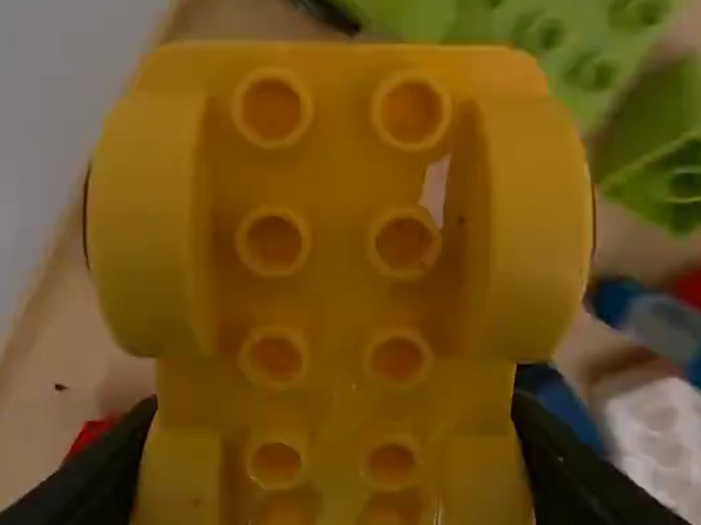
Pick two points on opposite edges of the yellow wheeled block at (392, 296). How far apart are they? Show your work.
Physical size ≈ 5.7 cm
Edge pixels: (100, 296), (580, 296)
Size in pixels = 580 - 100 = 480 px
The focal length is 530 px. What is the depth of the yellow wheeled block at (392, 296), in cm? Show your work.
Depth = focal length * physical size / size in pixels = 530 * 5.7 / 480 = 6.3 cm
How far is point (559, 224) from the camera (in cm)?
6.0
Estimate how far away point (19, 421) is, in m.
0.170
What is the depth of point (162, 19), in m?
0.136
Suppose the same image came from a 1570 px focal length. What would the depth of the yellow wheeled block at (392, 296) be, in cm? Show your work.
Depth = focal length * physical size / size in pixels = 1570 * 5.7 / 480 = 18.6 cm
